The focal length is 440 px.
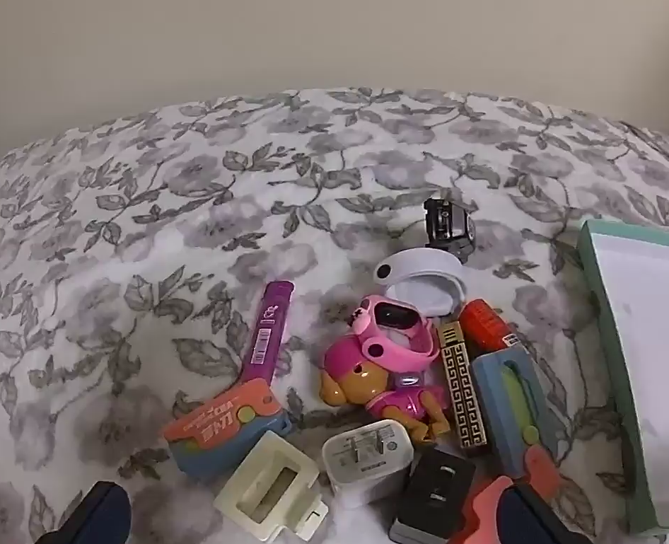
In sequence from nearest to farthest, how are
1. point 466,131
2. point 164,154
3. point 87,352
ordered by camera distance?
point 87,352 → point 466,131 → point 164,154

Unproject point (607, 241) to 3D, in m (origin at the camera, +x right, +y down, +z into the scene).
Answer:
(0.225, -0.036, 0.310)

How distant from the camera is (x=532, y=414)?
8.33 inches

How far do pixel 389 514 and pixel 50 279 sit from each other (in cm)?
37.6

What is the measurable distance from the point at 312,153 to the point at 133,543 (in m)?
0.386

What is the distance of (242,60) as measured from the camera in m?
0.556

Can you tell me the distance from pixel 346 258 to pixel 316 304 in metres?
0.049

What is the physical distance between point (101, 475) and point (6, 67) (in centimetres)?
76.4

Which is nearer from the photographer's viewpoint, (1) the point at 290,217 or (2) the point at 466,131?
(1) the point at 290,217

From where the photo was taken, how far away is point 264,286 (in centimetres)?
32.5

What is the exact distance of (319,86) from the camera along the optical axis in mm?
567

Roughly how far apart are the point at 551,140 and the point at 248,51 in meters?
0.404

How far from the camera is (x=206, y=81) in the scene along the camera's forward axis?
58.1cm

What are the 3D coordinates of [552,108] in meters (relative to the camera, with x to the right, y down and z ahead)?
(0.283, -0.227, 0.494)

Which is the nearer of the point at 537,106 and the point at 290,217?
the point at 290,217

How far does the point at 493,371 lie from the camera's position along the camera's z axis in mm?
222

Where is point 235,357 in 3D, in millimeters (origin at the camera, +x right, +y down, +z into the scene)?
(-67, 57, 284)

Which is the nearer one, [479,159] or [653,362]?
[653,362]

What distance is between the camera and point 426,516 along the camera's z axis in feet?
0.528

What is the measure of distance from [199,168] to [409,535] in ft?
1.361

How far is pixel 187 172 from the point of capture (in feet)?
1.488

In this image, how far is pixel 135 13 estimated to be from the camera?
0.515m

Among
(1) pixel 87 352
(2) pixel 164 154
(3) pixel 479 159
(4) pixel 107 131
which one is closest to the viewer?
(1) pixel 87 352
